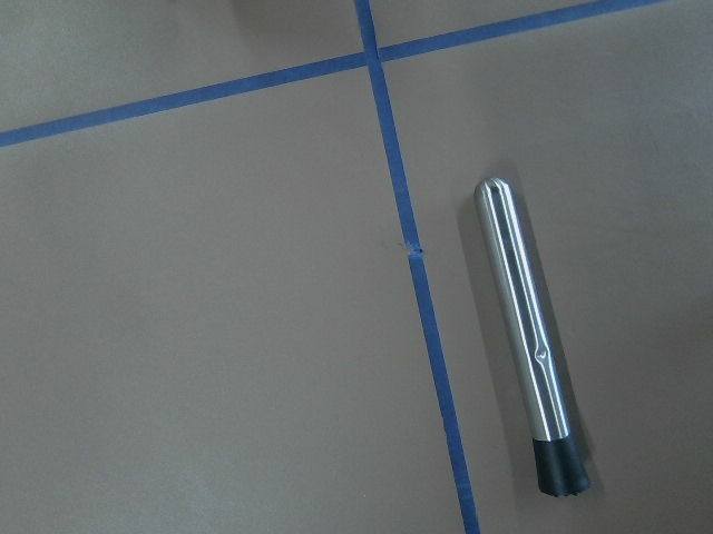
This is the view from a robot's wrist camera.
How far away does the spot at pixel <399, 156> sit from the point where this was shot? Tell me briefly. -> The camera is 35 centimetres from the spot at pixel <399, 156>.
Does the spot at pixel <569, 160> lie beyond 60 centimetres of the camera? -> Nope.
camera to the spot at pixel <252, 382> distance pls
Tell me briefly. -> Roughly 36 centimetres from the viewpoint.
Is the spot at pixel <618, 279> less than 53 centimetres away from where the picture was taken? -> Yep.
